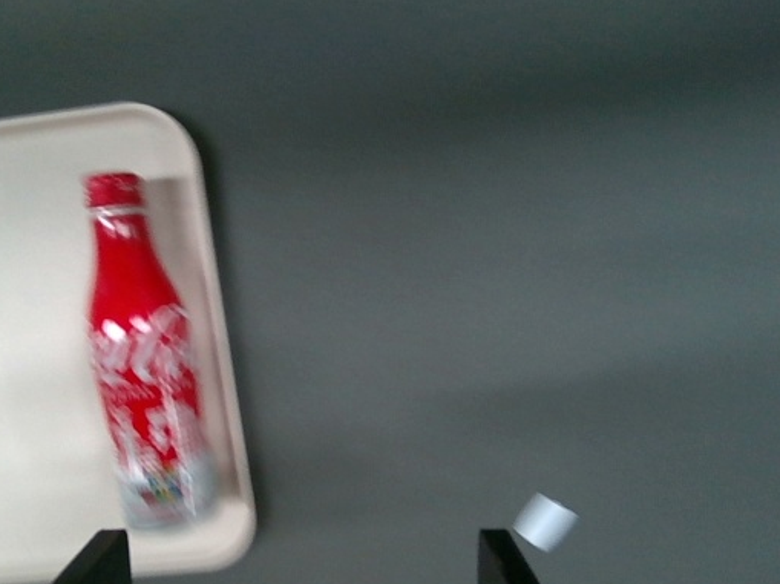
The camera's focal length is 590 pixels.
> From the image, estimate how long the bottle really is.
0.185 m
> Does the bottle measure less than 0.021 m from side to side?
No
